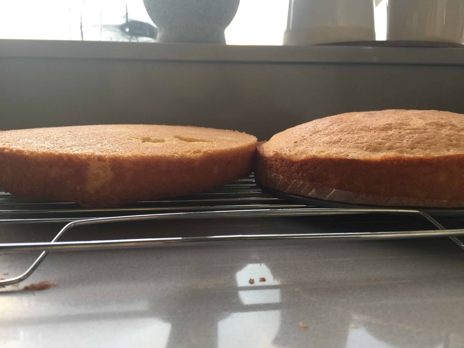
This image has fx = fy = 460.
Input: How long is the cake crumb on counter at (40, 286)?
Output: About 0.022 meters
